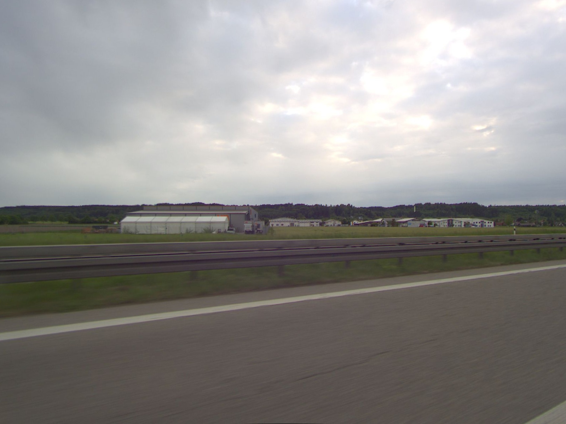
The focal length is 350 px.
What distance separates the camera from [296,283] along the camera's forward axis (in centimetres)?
734

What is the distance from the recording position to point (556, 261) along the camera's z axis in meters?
12.3

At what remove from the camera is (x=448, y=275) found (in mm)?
8957

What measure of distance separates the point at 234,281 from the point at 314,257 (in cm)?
202

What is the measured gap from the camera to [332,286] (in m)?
7.34

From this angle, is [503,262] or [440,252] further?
[503,262]

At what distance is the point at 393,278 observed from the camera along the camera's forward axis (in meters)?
8.34

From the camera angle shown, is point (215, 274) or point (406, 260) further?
point (406, 260)

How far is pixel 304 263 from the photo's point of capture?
7.90 m

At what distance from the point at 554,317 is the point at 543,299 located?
59.4 inches

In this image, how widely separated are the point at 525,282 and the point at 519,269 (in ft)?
7.87

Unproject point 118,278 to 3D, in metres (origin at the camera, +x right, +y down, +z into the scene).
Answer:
(-3.26, 1.27, 6.93)

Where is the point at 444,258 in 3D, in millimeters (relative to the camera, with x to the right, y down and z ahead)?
(5105, 1415, 10915)

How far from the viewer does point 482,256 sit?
12250mm

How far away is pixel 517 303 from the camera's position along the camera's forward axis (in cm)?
606

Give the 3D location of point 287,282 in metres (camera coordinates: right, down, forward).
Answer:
(0.09, 1.47, 7.45)

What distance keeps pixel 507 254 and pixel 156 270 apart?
12.7 meters

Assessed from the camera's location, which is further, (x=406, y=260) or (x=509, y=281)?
(x=406, y=260)

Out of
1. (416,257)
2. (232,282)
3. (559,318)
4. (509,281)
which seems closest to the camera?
(559,318)

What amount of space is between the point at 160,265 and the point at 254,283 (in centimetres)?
186

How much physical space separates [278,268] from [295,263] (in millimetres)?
444

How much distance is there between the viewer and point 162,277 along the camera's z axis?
23.4 feet

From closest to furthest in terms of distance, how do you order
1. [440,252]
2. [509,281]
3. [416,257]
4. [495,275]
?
[509,281], [495,275], [440,252], [416,257]
